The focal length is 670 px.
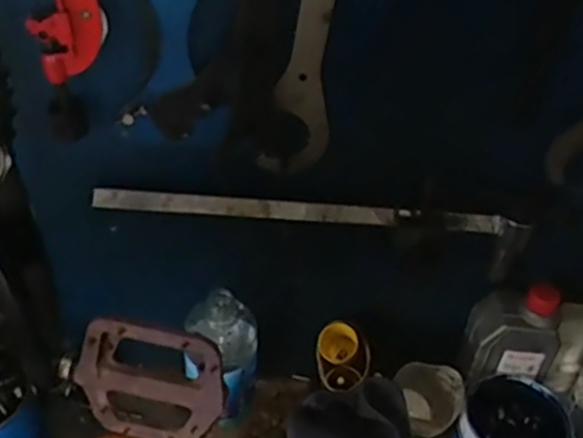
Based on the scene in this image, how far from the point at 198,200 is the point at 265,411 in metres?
0.266

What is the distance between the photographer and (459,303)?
70.1 cm

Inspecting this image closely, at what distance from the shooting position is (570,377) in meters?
0.767

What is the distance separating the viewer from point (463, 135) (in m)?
0.585

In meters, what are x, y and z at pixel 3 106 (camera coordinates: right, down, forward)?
(-0.157, -0.061, 0.370)

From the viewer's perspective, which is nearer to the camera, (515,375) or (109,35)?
(109,35)

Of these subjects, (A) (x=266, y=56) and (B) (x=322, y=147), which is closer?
(A) (x=266, y=56)

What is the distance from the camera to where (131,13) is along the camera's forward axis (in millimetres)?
511

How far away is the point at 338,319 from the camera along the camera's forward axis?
72.8 centimetres

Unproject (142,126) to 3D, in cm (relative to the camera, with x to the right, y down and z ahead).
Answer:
(-12.4, -7.7, 56.2)

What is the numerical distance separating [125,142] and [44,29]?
11.1 centimetres

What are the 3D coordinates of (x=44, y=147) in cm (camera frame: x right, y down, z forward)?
(-20.6, -6.0, 56.4)

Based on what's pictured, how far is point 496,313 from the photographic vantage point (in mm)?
672

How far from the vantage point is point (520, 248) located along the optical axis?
631 mm

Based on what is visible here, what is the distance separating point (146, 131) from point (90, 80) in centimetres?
6.1

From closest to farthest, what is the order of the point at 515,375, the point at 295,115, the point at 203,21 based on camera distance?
1. the point at 203,21
2. the point at 295,115
3. the point at 515,375

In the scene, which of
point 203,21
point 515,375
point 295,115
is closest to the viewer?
point 203,21

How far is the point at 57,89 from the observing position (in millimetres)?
538

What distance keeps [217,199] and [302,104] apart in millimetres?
116

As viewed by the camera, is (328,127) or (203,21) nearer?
(203,21)

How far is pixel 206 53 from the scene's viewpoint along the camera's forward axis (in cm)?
53.2

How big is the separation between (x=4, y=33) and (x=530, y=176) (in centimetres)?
45.1

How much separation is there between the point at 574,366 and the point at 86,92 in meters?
0.597
